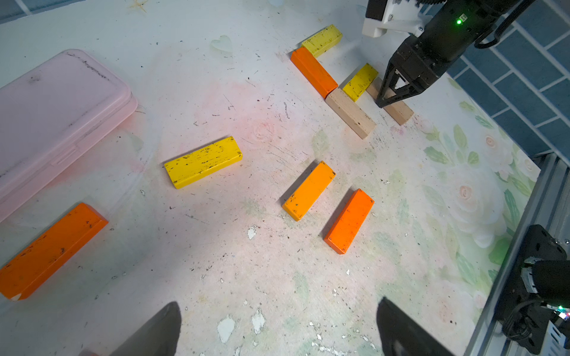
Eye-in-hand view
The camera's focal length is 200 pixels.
The estimated depth of the surface at x=177, y=123 from the camera is 10 inches.
Seen from the camera, the surface at x=216, y=93 lies at a depth of 11 inches.
Looking at the surface at x=259, y=27 and the surface at x=79, y=112, the one further back is the surface at x=259, y=27.
